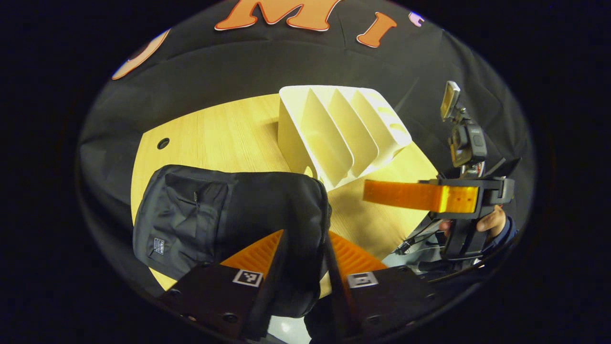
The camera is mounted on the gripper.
Along the camera's viewing axis, the wooden table seen at 229,134 is 39.5 cm out.
Point 406,222 sits 36.3 cm from the camera.
The camera's distance to point 243,79 comes out to 39.7 cm.
